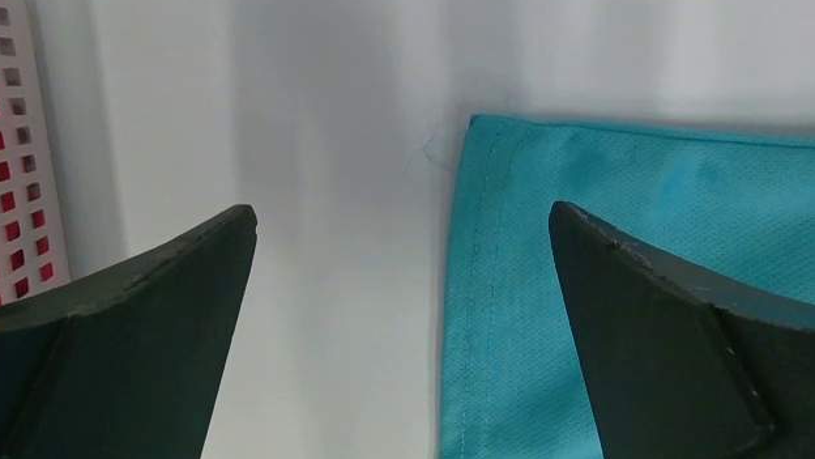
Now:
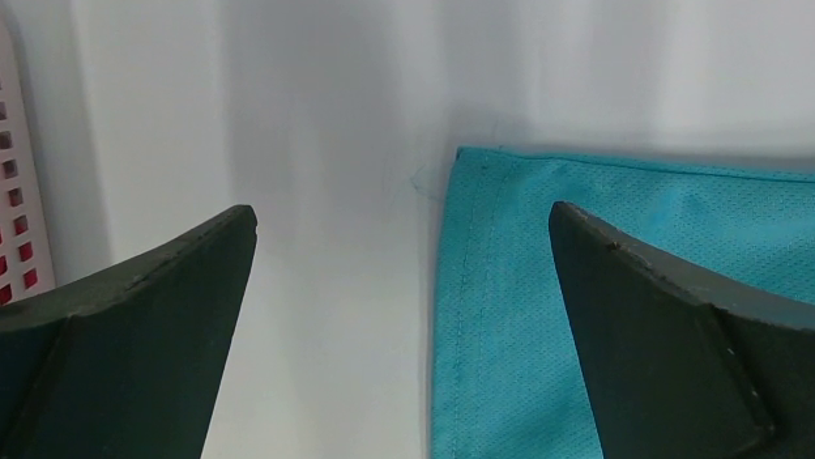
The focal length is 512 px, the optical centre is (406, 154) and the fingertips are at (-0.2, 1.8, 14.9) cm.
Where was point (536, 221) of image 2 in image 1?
[548, 190]
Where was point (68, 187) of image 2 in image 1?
[84, 182]
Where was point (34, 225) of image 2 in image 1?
[51, 219]
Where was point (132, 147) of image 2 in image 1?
[147, 139]
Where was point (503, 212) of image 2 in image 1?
[516, 180]
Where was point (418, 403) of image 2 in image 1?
[427, 379]
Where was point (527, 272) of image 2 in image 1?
[538, 242]
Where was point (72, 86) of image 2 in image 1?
[89, 79]
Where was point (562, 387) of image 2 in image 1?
[573, 359]
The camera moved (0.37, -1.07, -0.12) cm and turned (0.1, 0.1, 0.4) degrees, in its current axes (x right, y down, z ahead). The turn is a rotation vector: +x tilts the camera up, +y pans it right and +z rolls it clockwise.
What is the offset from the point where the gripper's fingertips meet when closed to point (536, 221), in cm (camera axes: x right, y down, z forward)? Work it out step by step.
Match in image 1: (548, 190)
Lens distortion: small
Corrected for the turn = (548, 190) rotated by (-0.1, -0.1, -0.4) degrees = (547, 190)
Parallax in y = 190 − 221 = -31 px
Pixels from centre = 190 − 154 = 36 px
Depth = (focal length × move down − pixels from centre × move ahead) ÷ parallax = (512 × (-1.07) − 36 × (-0.12)) ÷ (-31) = (-547.84 − (-4.32)) ÷ (-31) = -543.52 ÷ (-31) = 17.5 cm
Right of the camera = (x − centre x) × depth ÷ focal length = (536 − 406) × 17.5 ÷ 512 = 4.4 cm
Down from the camera = (y − centre y) × depth ÷ focal length = (221 − 154) × 17.5 ÷ 512 = 2.3 cm
Offset = (right, down, depth) − fingertips = (4.4, 2.3, 17.5) − (-0.2, 1.8, 14.9) = (4.6, 0.5, 2.6) cm
Between the fingers? no
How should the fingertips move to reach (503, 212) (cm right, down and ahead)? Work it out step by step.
Match in image 1: (516, 180)
Lens distortion: small
Corrected for the turn = (516, 180) rotated by (-0.1, -0.1, -0.4) degrees = (515, 180)
Parallax in y = 180 − 212 = -32 px
Pixels from centre = 180 − 154 = 26 px
Depth = (focal length × move down − pixels from centre × move ahead) ÷ parallax = (512 × (-1.07) − 26 × (-0.12)) ÷ (-32) = (-547.84 − (-3.12)) ÷ (-32) = -544.72 ÷ (-32) = 17.0 cm
Right of the camera = (x − centre x) × depth ÷ focal length = (503 − 406) × 17.0 ÷ 512 = 3.2 cm
Down from the camera = (y − centre y) × depth ÷ focal length = (212 − 154) × 17.0 ÷ 512 = 1.9 cm
Offset = (right, down, depth) − fingertips = (3.2, 1.9, 17.0) − (-0.2, 1.8, 14.9) = (3.4, 0.1, 2.1) cm
Between the fingers? maybe
